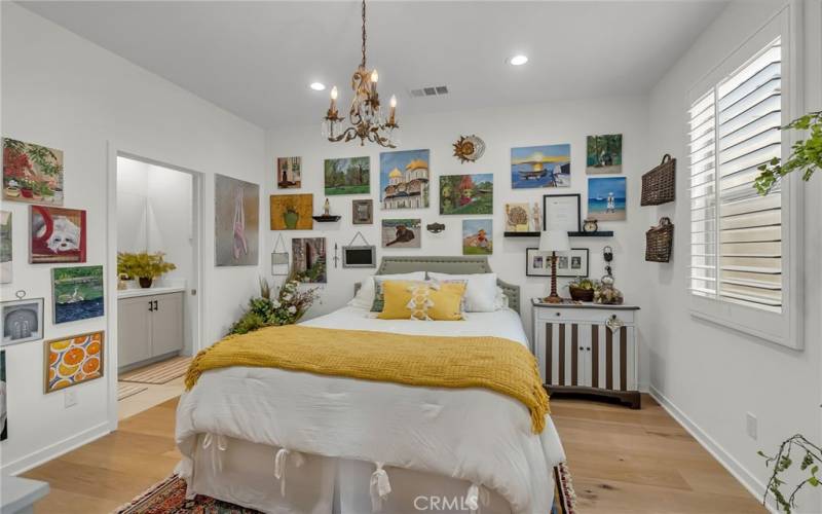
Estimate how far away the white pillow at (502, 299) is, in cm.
360.7
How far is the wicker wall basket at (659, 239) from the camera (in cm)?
314.4
